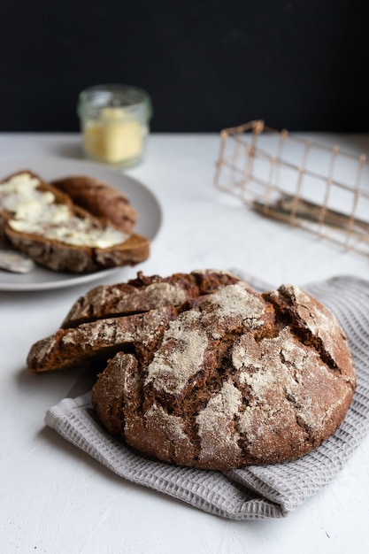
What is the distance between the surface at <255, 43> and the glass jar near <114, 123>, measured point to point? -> 0.196 meters.
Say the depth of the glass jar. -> 1.042 meters.
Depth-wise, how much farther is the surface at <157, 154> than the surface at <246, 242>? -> 0.161 meters.
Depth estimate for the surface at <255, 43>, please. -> 1.128 meters.
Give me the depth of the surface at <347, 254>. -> 0.951 meters.
